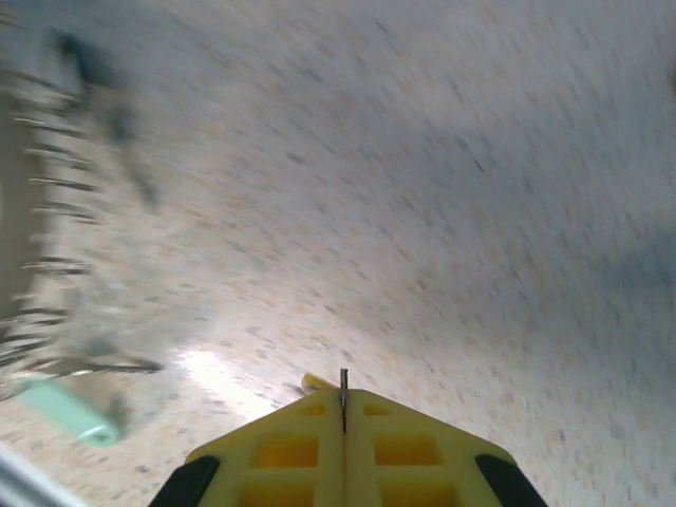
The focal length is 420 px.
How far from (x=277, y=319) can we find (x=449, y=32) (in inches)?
5.63

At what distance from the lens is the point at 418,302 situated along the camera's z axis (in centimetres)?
17.5

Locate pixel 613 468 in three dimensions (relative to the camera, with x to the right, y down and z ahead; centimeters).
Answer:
(11.1, 8.6, 16.7)

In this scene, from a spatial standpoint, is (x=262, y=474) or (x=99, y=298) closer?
(x=262, y=474)

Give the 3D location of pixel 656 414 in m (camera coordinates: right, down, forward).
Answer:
(0.128, 0.063, 0.165)

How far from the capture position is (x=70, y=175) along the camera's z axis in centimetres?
19.2

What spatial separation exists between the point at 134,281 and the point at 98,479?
94 millimetres

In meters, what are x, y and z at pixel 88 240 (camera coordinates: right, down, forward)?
(-0.117, -0.008, 0.191)

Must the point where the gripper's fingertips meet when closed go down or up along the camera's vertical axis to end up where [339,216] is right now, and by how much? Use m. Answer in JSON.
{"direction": "up", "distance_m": 0.053}

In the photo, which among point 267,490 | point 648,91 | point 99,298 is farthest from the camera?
point 99,298

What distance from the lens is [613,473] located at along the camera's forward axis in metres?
0.167

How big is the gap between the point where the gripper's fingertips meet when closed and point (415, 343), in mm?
88

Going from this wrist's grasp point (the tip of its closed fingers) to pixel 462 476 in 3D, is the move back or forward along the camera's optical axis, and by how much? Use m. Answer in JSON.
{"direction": "back", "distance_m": 0.035}

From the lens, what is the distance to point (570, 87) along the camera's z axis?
16.8cm

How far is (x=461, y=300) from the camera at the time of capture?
17.3 centimetres

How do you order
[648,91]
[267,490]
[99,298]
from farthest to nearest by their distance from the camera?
[99,298] > [648,91] > [267,490]

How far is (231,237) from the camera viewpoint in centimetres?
18.3

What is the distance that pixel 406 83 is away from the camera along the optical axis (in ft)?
0.575

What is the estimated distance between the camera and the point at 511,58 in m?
0.171

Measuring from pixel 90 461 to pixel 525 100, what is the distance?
252mm

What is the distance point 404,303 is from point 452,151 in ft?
0.220

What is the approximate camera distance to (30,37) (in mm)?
194

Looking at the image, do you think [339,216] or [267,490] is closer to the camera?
[267,490]

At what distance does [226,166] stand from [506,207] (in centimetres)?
12.2

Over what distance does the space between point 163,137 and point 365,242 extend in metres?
0.104

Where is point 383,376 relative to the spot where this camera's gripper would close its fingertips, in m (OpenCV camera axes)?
(0.018, 0.016, 0.083)
